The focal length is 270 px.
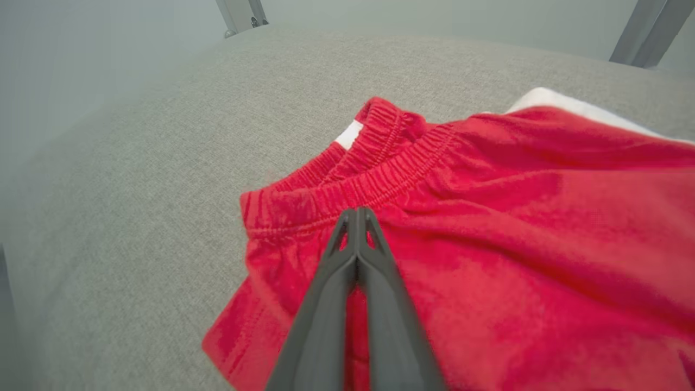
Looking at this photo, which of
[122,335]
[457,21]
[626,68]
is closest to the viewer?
[122,335]

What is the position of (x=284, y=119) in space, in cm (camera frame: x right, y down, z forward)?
(-5.2, -6.4, 22.7)

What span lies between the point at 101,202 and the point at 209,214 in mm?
115

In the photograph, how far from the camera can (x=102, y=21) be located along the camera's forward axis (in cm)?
53.5

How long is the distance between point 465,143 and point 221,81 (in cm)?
28.5

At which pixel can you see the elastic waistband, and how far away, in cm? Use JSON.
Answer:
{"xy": [347, 184], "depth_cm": 13.6}

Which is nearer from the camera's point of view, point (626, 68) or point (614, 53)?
point (626, 68)

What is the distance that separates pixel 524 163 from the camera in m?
0.126

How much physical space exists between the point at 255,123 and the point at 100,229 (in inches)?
5.56

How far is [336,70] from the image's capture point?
0.268 m

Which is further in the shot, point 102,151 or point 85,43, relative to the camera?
point 85,43

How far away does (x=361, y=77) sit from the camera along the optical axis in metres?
0.250

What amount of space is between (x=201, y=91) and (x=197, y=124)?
7.2 centimetres

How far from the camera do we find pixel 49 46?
1.604ft

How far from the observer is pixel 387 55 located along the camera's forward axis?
275 millimetres

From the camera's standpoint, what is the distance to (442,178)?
127mm

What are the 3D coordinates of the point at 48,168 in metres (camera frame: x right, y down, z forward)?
(-0.325, -0.030, 0.278)

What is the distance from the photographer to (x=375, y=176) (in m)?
0.136
